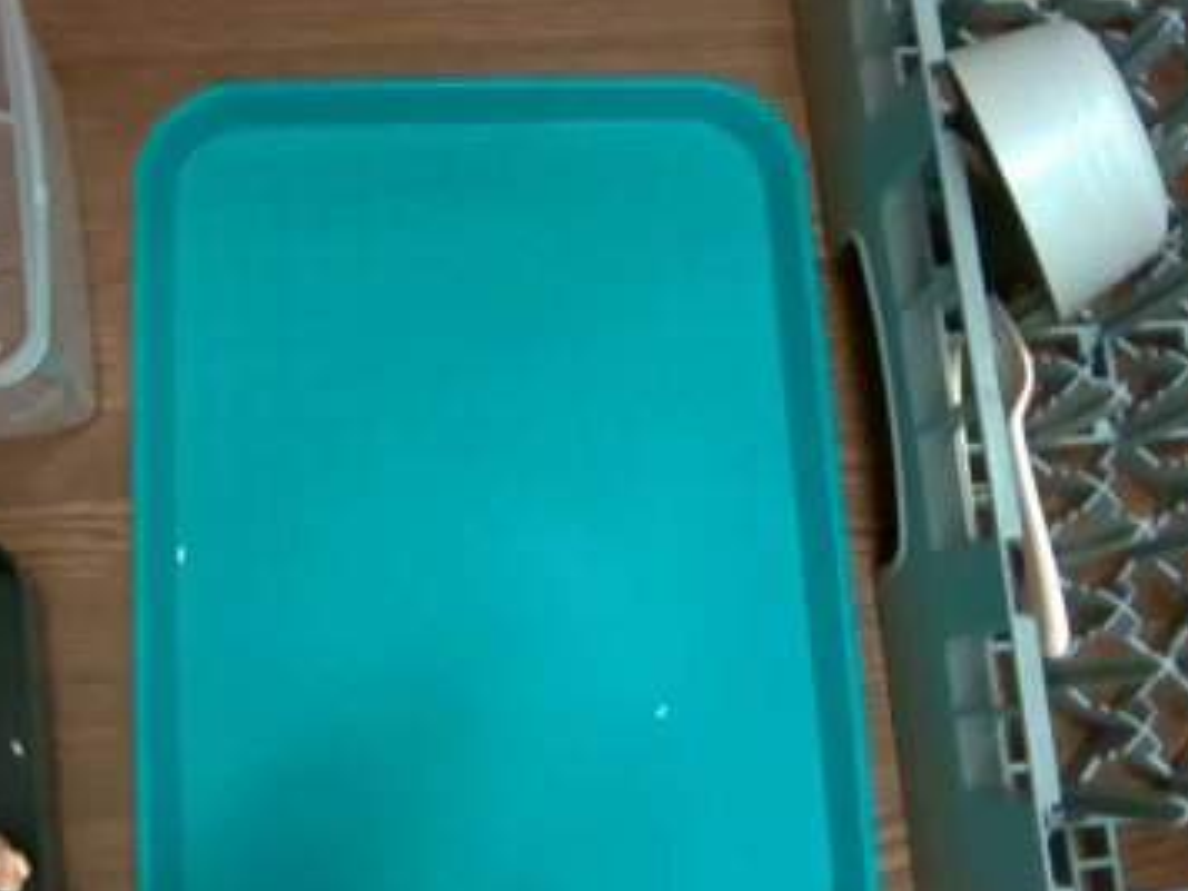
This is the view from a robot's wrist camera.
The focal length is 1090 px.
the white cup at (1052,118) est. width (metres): 0.053
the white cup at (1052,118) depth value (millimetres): 387
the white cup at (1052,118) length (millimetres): 99
